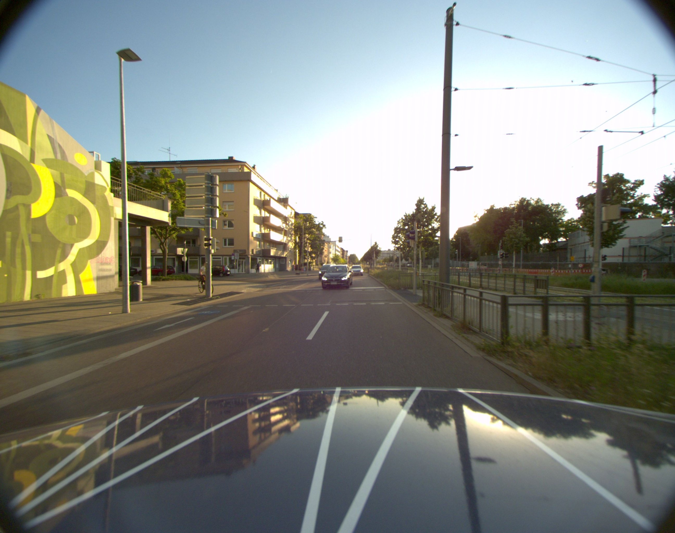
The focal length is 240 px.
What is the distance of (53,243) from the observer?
33.9ft

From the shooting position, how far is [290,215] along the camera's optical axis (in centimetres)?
5064

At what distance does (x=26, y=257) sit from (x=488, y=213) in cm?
9094

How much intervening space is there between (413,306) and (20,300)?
15404 mm

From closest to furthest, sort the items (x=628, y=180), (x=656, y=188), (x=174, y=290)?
(x=174, y=290) → (x=656, y=188) → (x=628, y=180)

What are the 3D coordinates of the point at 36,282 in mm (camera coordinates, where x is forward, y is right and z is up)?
(9776, -12480, -549)

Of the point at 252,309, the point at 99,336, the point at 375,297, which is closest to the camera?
the point at 99,336

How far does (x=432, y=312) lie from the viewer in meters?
7.68

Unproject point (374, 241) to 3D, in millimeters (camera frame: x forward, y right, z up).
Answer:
(46624, 7056, 5471)

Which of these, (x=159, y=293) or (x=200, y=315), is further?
(x=159, y=293)

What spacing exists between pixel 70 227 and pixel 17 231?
1.80m

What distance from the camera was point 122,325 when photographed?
276 inches

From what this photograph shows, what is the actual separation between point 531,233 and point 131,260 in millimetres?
76326

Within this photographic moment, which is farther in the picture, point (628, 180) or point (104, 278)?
point (628, 180)

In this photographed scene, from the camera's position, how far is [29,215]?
955 cm

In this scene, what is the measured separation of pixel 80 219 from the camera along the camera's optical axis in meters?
11.3

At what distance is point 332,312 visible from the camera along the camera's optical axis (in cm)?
836

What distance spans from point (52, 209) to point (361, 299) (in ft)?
46.3

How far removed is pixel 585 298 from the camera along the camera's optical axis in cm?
1116

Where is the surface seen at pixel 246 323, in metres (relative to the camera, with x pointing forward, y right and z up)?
(7.10, -2.75, -1.63)

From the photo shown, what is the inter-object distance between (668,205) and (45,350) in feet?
223

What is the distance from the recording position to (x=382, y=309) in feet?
28.4

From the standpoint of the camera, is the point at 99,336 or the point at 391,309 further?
the point at 391,309
